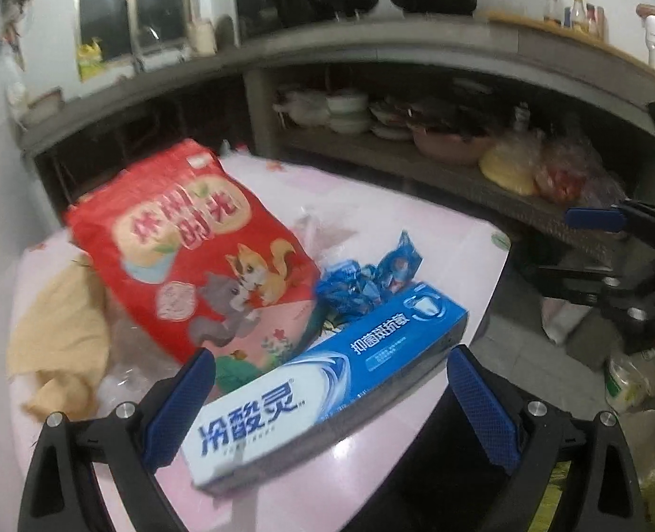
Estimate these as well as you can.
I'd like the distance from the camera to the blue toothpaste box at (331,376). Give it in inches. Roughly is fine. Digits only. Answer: 6
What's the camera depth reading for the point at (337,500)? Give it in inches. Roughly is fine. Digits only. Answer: 5
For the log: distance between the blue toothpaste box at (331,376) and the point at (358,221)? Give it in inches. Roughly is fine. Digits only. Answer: 9
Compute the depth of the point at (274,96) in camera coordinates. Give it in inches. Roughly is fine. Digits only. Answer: 41
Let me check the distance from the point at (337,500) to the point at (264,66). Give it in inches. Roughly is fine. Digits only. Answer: 47
